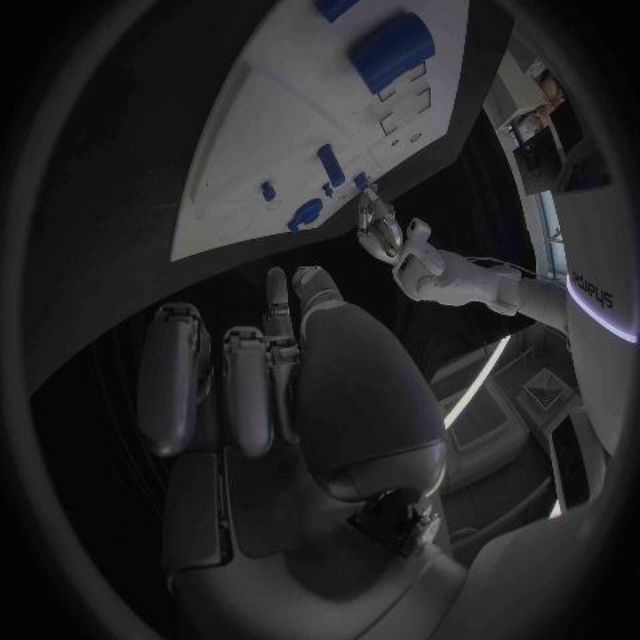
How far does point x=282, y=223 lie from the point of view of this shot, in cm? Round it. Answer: 33 cm
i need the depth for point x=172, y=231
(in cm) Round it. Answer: 16 cm
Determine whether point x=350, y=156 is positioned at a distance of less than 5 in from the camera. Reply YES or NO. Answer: NO
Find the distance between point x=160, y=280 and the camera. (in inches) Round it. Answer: 9 in
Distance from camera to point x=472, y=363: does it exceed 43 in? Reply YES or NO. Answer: YES
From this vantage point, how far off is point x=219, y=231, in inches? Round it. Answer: 9 in
